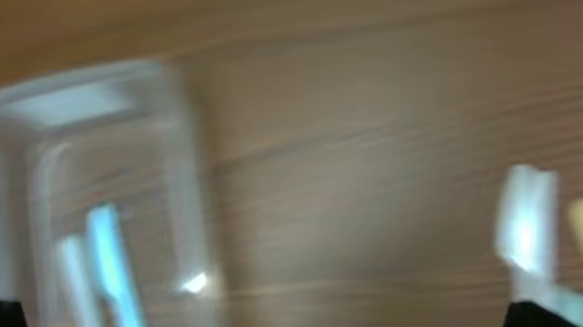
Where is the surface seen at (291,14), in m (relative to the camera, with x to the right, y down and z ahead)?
(-0.001, -0.132, 0.439)

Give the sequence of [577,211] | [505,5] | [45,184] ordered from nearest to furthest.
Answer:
[577,211] → [505,5] → [45,184]

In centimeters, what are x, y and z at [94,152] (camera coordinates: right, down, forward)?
(-18.1, -1.0, 44.4)

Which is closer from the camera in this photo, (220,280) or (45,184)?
(220,280)

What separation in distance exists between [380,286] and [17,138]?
13.37 inches

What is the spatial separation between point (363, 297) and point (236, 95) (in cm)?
19.8

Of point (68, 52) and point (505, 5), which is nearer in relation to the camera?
point (505, 5)

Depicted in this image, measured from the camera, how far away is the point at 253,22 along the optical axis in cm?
44.2

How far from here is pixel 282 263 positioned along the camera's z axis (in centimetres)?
41.2

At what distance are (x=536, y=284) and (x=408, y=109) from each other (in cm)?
16.3

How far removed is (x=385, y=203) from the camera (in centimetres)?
40.9

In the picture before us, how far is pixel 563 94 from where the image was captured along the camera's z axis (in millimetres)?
403

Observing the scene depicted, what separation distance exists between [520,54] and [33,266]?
0.456m

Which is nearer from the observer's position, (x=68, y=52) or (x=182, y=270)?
(x=182, y=270)

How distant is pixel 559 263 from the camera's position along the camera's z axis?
1.273 ft

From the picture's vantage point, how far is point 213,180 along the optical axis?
0.429m

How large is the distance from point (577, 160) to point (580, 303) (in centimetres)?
10.6

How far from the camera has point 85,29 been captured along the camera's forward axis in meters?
0.463

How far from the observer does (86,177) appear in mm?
442

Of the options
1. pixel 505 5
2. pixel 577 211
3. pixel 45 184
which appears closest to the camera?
pixel 577 211

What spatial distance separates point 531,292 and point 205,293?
0.829 ft

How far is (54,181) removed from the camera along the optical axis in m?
0.445

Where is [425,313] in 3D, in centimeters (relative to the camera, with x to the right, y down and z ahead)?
(10.2, 11.5, 39.4)
